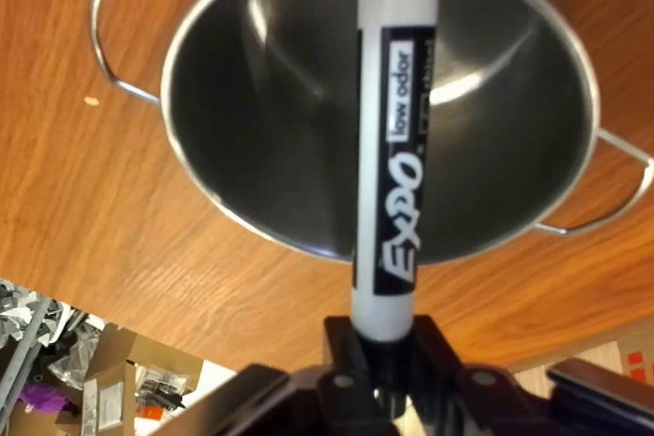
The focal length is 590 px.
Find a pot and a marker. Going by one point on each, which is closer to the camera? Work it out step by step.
Pot: at (258, 101), depth ~ 18.6 cm
Marker: at (386, 66), depth ~ 12.6 cm
Compare the depths: 12.6 < 18.6
Closer: marker
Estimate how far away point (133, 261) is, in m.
0.333
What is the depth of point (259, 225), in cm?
17.5
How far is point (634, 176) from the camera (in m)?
0.217
